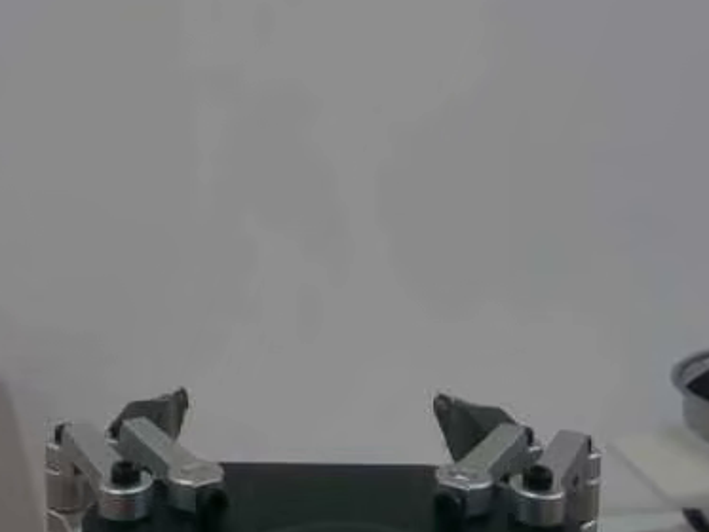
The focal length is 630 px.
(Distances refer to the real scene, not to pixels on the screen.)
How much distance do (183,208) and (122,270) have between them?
0.100 metres

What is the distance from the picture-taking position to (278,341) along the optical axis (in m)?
0.690

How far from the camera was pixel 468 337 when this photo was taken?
694 millimetres

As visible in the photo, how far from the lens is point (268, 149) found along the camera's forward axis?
2.236 ft

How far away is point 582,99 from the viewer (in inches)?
27.04

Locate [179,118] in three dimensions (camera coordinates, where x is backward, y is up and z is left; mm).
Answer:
(-679, 164, 195)

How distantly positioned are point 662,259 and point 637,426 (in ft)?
0.590

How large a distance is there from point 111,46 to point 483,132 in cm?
42.2

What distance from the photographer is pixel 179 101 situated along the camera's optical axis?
0.678 metres

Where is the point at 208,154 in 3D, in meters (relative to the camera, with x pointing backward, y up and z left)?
(-0.681, 0.123, 0.163)

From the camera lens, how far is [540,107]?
0.686 meters

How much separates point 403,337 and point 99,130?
0.410 metres

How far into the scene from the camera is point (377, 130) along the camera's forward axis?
683 millimetres

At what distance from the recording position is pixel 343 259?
2.256 ft

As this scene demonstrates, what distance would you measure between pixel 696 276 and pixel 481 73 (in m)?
0.310

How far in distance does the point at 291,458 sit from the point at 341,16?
0.488m

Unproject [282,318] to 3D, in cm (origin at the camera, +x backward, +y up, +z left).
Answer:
(-68.9, -5.7, 8.1)

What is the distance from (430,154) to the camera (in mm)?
685
